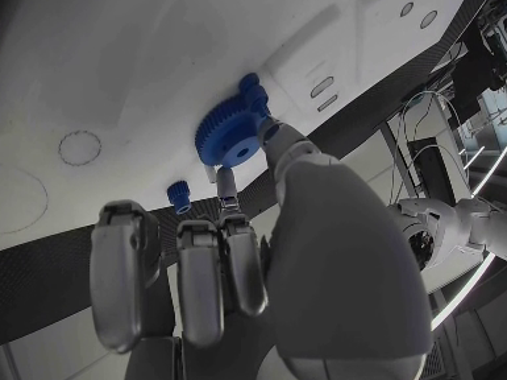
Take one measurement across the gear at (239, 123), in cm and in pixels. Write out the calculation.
Actual span ≈ 6.4 cm
Edge pixels: (202, 162), (267, 96)
Span in the image = sqrt((267 - 202)^2 + (162 - 96)^2) = 93 px
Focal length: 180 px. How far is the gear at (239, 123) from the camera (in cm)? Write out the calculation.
Depth = focal length * actual span / span in the image = 180 * 6.4 / 93 = 12.4 cm
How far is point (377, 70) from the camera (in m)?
0.171
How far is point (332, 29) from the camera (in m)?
0.088
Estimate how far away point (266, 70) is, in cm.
10.5
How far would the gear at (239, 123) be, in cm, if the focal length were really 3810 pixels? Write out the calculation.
Depth = focal length * actual span / span in the image = 3810 * 6.4 / 93 = 262.2 cm
